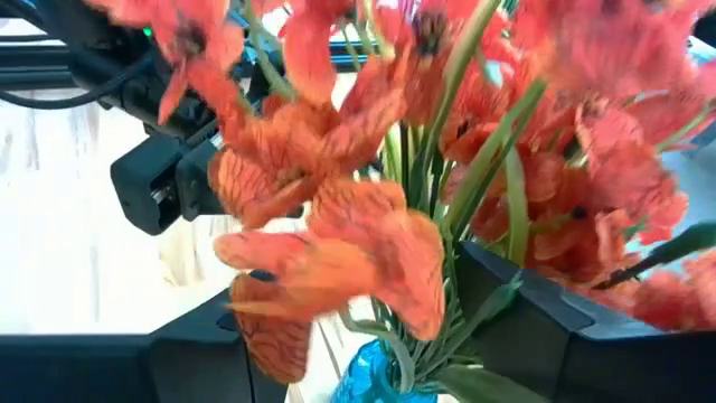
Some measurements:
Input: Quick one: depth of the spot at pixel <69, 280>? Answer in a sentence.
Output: The picture puts the spot at pixel <69, 280> at a depth of 31.9 cm.
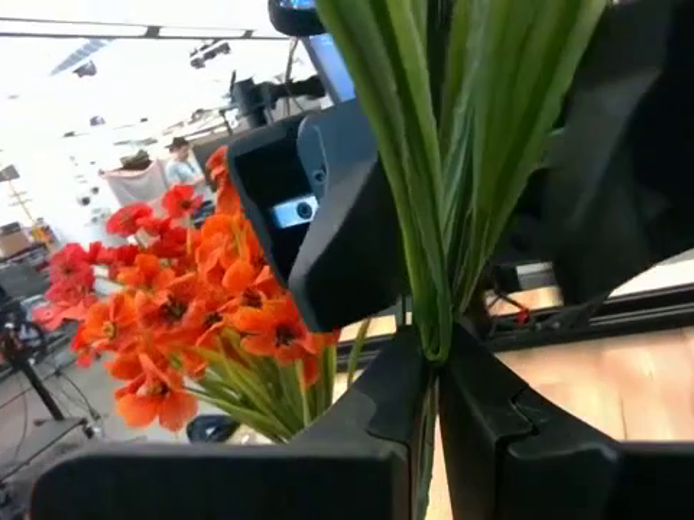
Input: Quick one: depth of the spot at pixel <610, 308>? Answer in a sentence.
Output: The picture puts the spot at pixel <610, 308> at a depth of 60.3 cm.
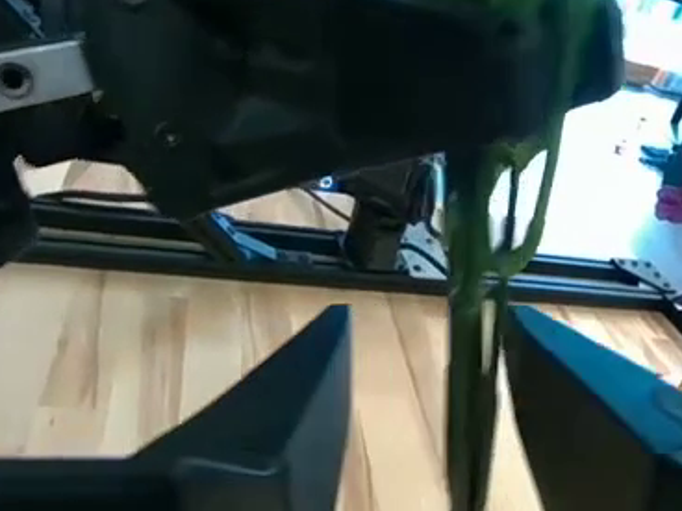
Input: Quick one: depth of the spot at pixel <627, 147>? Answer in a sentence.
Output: The picture puts the spot at pixel <627, 147> at a depth of 387.5 cm.
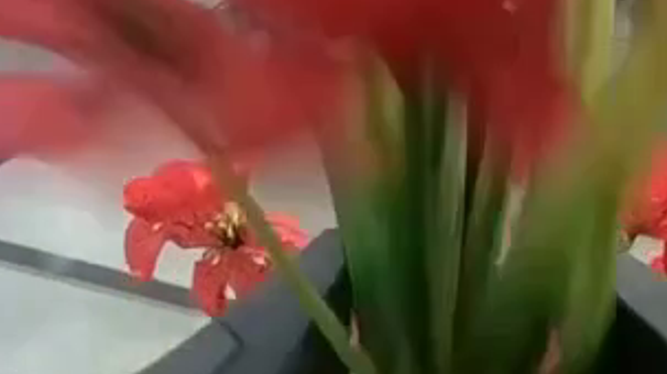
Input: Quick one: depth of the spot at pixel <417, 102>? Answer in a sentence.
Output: The picture puts the spot at pixel <417, 102> at a depth of 7.8 cm.
